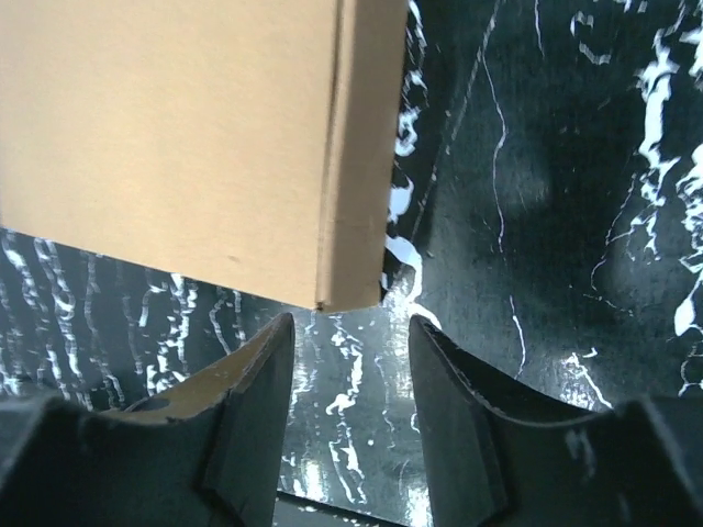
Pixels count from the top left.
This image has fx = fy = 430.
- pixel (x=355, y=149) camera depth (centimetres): 18
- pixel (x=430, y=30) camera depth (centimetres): 20
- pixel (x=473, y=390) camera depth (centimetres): 8
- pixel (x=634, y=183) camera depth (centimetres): 18
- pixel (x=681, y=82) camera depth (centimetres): 17
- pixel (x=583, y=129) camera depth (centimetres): 18
